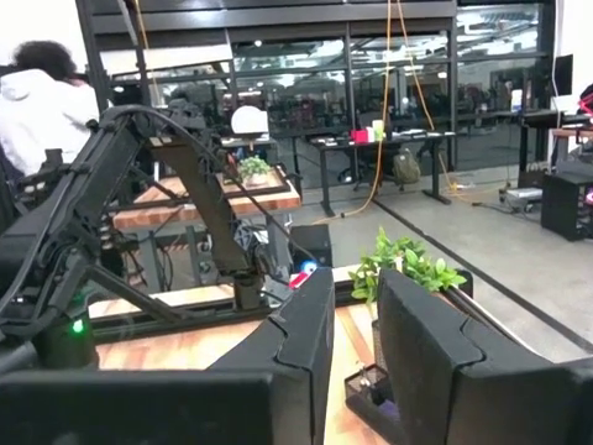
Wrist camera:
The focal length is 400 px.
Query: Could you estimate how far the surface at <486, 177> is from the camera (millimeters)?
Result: 4897 mm
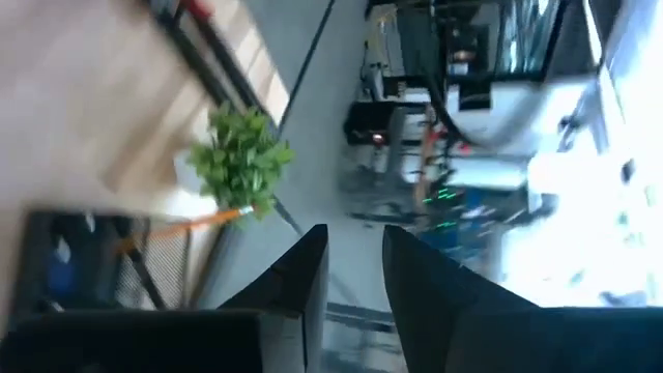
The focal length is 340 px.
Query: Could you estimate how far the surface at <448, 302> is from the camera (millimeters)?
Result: 65 mm
